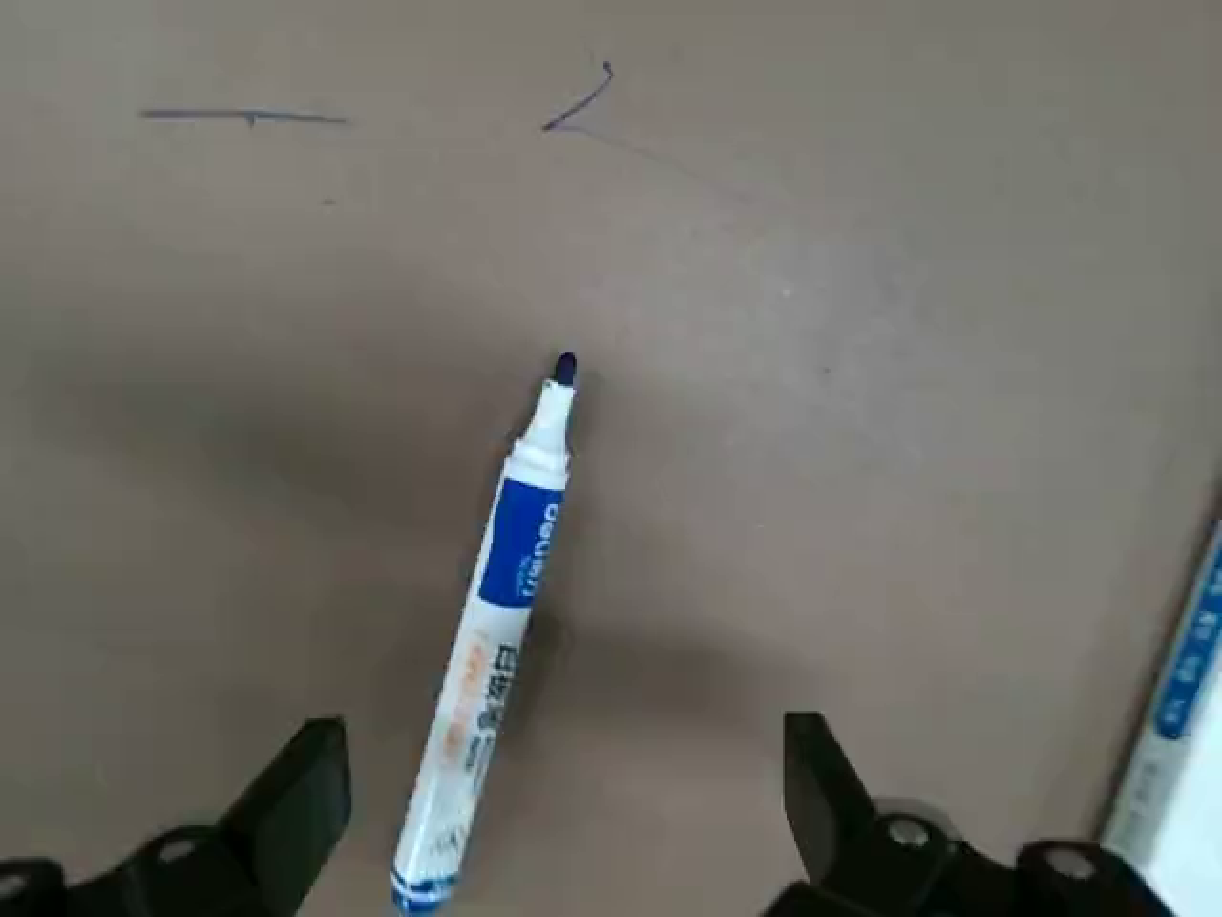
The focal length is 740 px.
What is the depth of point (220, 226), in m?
0.166
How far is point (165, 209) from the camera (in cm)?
16.5
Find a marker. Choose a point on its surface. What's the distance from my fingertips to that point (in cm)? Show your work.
Where the fingertips would meet: at (572, 721), depth ≈ 15.6 cm
Marker: at (520, 533), depth ≈ 16.4 cm
Ahead = object depth - fingertip depth = 16.4 - 15.6 = 0.8 cm
Right of the fingertips ≈ -1.2 cm
Down from the fingertips ≈ -3.9 cm
Straight-line distance = sqrt(ahead^2 + right^2 + down^2) = sqrt(0.8^2 + (-1.2)^2 + (-3.9)^2) = 4.2 cm
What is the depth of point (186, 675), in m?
0.178
